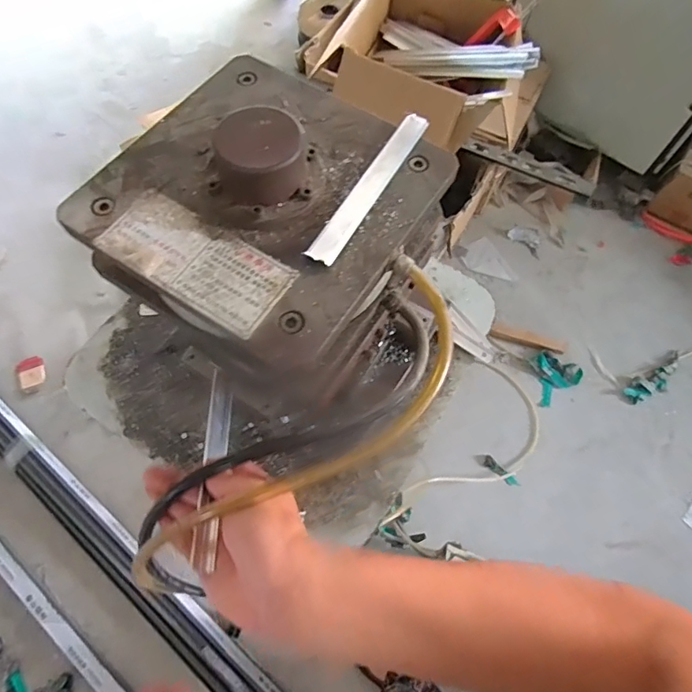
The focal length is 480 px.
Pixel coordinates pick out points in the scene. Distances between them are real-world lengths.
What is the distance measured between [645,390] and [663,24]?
1.14 metres

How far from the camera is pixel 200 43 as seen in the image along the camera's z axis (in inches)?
77.13

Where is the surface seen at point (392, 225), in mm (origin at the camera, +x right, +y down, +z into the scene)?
(34, -88, 353)

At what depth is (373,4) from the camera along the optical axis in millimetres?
1231

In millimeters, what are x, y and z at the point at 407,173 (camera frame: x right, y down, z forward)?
(48, -135, 378)

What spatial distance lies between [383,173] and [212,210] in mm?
132

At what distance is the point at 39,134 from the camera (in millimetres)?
1890

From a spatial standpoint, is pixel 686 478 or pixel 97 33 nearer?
pixel 686 478

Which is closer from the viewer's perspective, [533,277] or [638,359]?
[638,359]

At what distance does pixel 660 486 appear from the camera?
1.43 meters

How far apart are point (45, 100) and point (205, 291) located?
2.09m

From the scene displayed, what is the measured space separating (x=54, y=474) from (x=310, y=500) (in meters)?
1.08

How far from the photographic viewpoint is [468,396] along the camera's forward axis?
1.49 metres

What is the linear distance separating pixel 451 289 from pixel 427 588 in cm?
44.1

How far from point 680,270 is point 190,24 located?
244.5 centimetres

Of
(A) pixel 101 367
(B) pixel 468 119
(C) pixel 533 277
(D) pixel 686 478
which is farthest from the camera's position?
(C) pixel 533 277

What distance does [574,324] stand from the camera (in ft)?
5.60

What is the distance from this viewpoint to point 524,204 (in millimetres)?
1862

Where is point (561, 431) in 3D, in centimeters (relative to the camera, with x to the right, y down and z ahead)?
(67.0, 26.6, 149.9)

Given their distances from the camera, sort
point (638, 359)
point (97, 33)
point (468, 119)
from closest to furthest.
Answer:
1. point (468, 119)
2. point (638, 359)
3. point (97, 33)

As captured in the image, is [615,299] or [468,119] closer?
[468,119]

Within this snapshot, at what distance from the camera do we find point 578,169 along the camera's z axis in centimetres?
188.5

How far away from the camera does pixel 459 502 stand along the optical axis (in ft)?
4.32
